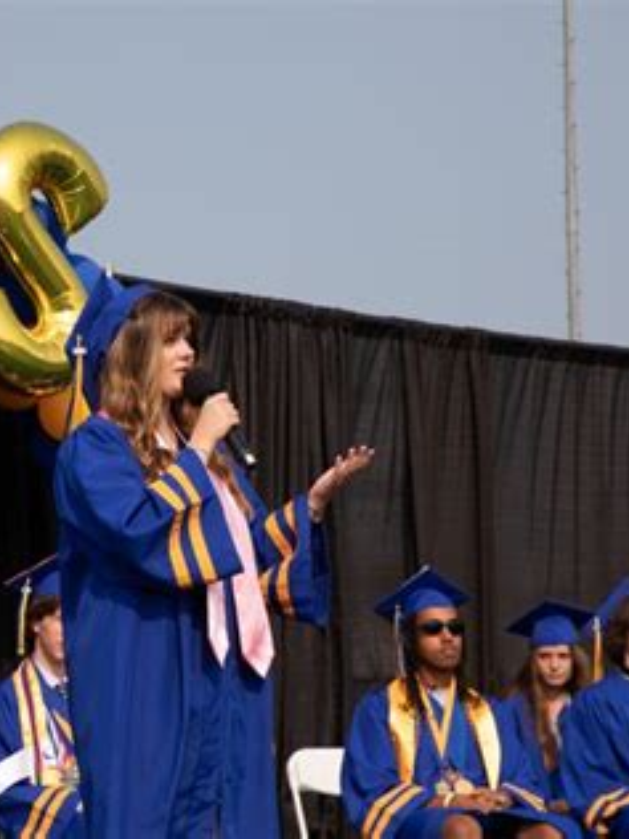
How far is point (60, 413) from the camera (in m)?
14.320
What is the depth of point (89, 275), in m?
14.417
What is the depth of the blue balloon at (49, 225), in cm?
1428.3
